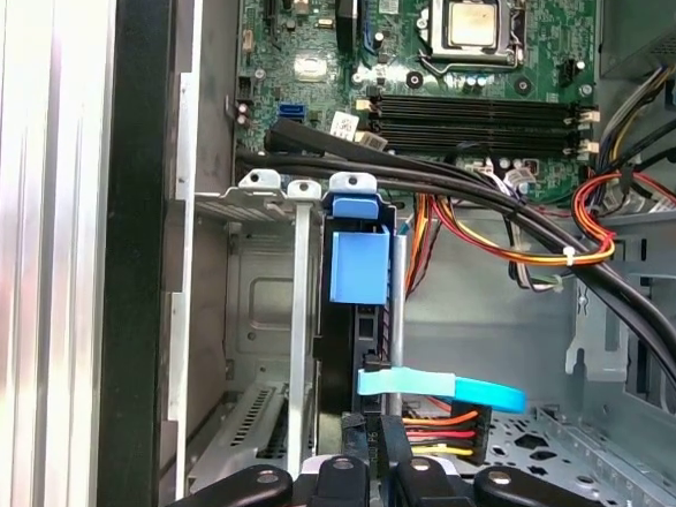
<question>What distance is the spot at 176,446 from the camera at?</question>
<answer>I'd say 6.2 inches.</answer>
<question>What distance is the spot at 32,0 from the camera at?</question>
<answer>I'd say 12.8 inches.</answer>
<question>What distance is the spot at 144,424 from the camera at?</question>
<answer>I'd say 5.9 inches.</answer>
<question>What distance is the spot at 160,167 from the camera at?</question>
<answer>I'd say 5.9 inches.</answer>
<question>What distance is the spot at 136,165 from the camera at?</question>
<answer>I'd say 5.9 inches.</answer>
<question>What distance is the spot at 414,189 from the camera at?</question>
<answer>I'd say 9.5 inches.</answer>
